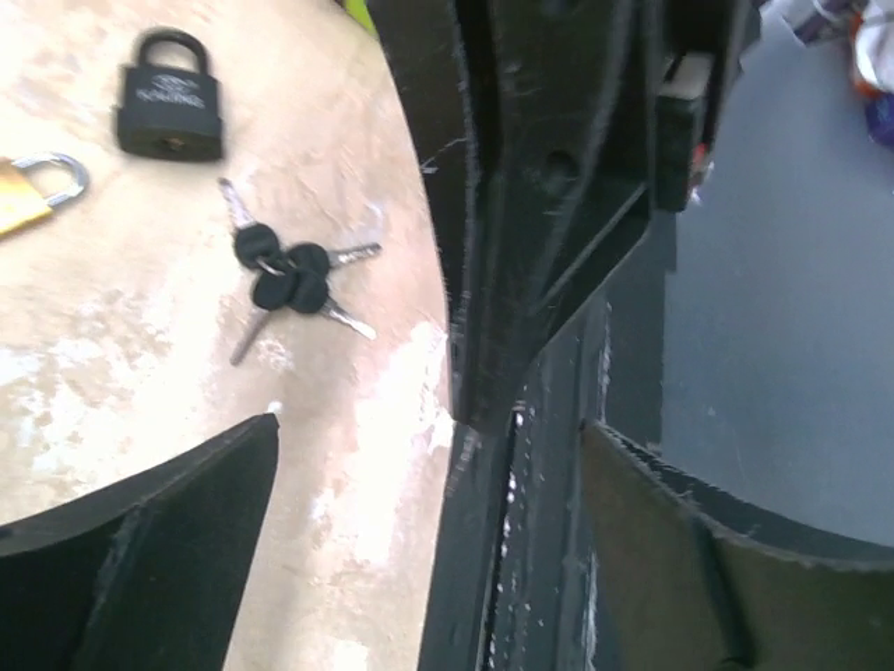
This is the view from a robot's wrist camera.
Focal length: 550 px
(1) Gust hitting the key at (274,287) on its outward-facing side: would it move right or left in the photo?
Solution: right
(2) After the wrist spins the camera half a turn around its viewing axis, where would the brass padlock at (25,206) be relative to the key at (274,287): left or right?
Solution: right
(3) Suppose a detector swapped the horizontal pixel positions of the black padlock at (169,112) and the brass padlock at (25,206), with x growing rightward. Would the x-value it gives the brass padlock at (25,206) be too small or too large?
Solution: too large
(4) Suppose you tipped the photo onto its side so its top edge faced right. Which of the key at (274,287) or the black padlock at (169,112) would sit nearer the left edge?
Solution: the key
